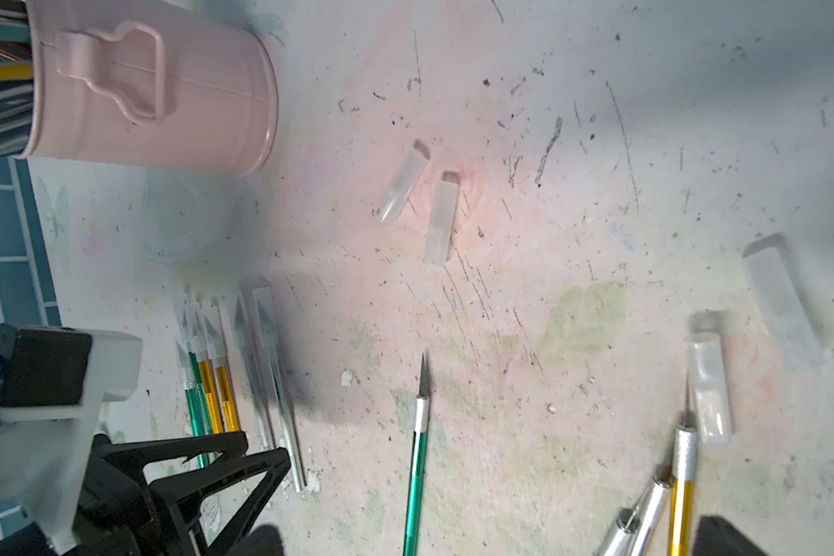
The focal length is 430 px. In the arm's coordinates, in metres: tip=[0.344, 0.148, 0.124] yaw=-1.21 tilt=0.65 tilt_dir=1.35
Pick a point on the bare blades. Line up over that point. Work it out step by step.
Bare blades: at (687, 406)
Where the gripper would land: (618, 389)
Offset right in the image ≈ 0.028 m
Offset up in the image ≈ -0.002 m
Image right, in the arm's axes = (cos(yaw), sin(yaw)) = (cos(-1.21), sin(-1.21)) = (0.353, -0.936)
Image up, in the arm's axes = (-sin(yaw), cos(yaw)) = (0.936, 0.353)
Move = offset right × image right + offset up × image up = 0.028 × (0.353, -0.936) + (-0.002) × (0.936, 0.353) = (0.008, -0.027) m
Goal = tip + move = (0.344, 0.148) + (0.008, -0.027) = (0.352, 0.121) m
Distance to move = √(0.008² + (-0.027)²) = 0.028 m
Lined up to begin with (within 0.02 m)? 0.028 ≥ 0.02, so no
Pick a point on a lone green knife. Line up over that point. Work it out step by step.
Lone green knife: at (415, 480)
Where the gripper would land: (618, 389)
Offset right in the image ≈ -0.115 m
Offset up in the image ≈ -0.073 m
Image right, in the arm's axes = (cos(yaw), sin(yaw)) = (cos(-1.21), sin(-1.21)) = (0.353, -0.936)
Image up, in the arm's axes = (-sin(yaw), cos(yaw)) = (0.936, 0.353)
Move = offset right × image right + offset up × image up = -0.115 × (0.353, -0.936) + (-0.073) × (0.936, 0.353) = (-0.109, 0.082) m
Goal = tip + move = (0.344, 0.148) + (-0.109, 0.082) = (0.235, 0.230) m
Distance to move = √((-0.109)² + 0.082²) = 0.136 m
Lined up to begin with (within 0.02 m)? 0.136 ≥ 0.02, so no
